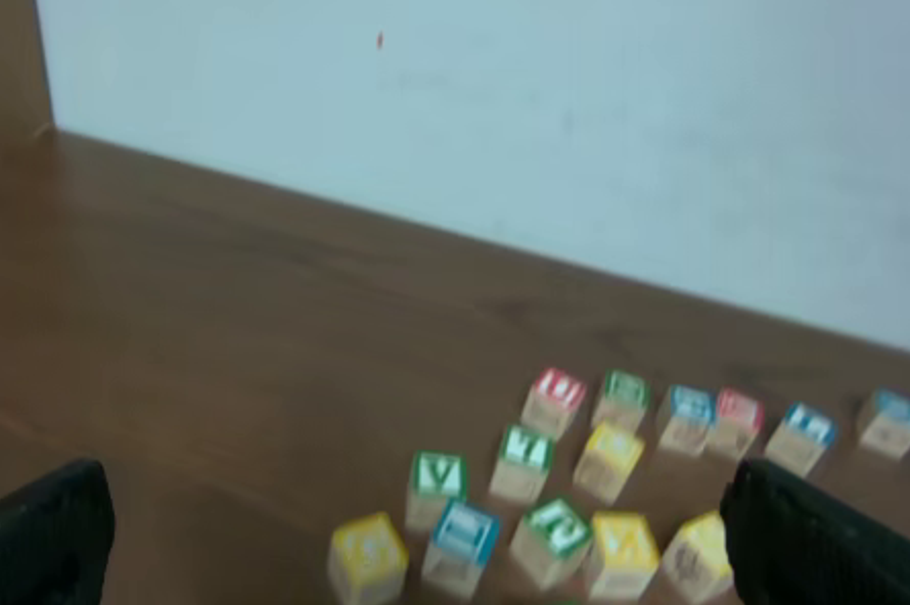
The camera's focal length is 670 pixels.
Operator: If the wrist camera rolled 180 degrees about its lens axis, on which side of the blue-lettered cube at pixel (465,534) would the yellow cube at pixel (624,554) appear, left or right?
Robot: Left.
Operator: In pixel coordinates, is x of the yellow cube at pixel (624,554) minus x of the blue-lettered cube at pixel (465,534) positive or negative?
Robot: Positive.
